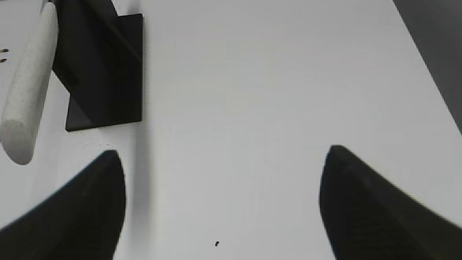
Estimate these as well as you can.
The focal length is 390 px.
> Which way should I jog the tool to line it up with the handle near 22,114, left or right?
left
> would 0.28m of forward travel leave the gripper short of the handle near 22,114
no
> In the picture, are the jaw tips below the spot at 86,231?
no
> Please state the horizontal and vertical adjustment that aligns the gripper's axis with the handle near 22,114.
left 0.121m, then down 0.034m
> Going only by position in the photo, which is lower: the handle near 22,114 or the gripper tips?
the gripper tips
